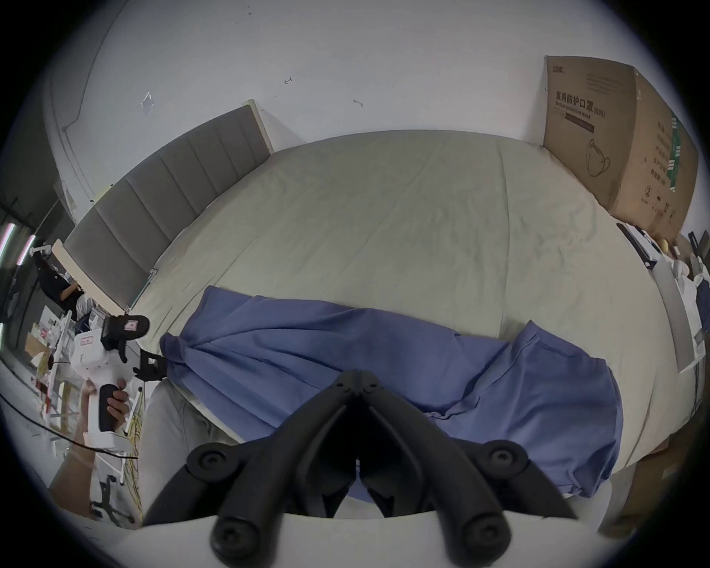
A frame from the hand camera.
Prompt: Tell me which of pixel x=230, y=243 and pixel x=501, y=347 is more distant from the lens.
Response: pixel x=230, y=243

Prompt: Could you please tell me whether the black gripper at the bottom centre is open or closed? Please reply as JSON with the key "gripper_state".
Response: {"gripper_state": "closed"}

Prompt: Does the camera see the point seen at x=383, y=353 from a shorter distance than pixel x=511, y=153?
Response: yes

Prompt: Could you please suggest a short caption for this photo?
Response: Blue fabric on a bed

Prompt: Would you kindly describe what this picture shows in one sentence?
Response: A wide-angle view from a gripper shows a blue piece of fabric lying on a bed with a pale sheet and a grey padded headboard, with a hand holding another gripper device at the left and a cardboard box at the right.

